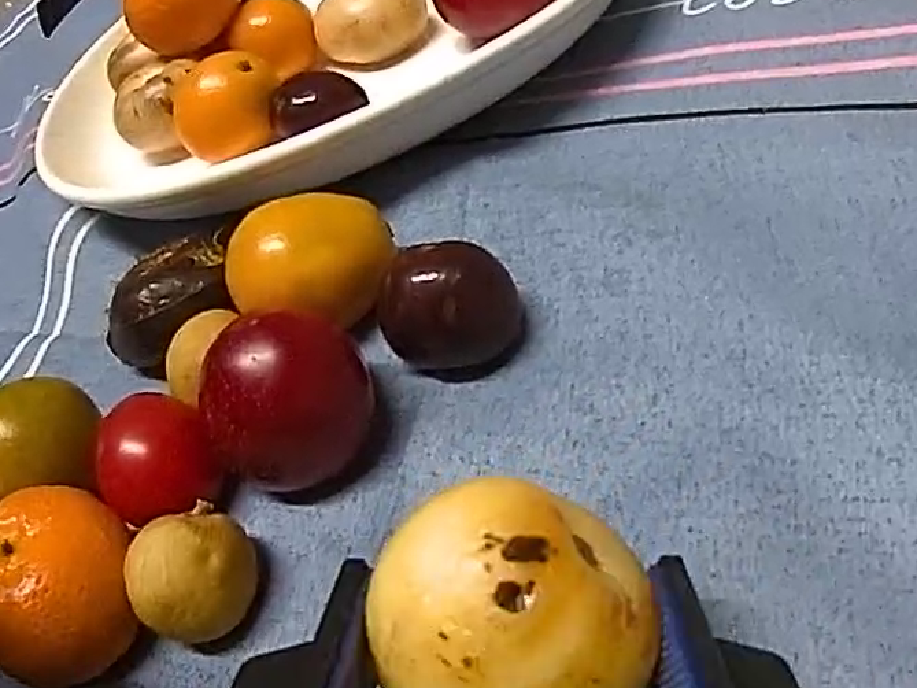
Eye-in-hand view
To bring the dark fruit near (x=448, y=307) horizontally closer to the small yellow fruit near (x=189, y=566), is moving it leftward in the image the wrong way?
no

Should a planner that only sees the left half of the picture be able to grasp the small yellow fruit near (x=189, y=566)?
yes

In pixel coordinates where y counts downward from the top row, which of the red fruit near (x=289, y=399) or the small yellow fruit near (x=189, y=566) has the smaller y value?
the red fruit

Pulling the dark brown chestnut near (x=174, y=283) to centre it in the picture: is the trailing edge its right or left side?
left

What sign is the red fruit near (x=289, y=399)'s horizontal offset from centre if rightward counts as positive, positive or negative?
negative

Starting your eye at the red fruit near (x=289, y=399) in the image and moving it to the dark fruit near (x=448, y=307), does your gaze move right or left?
right

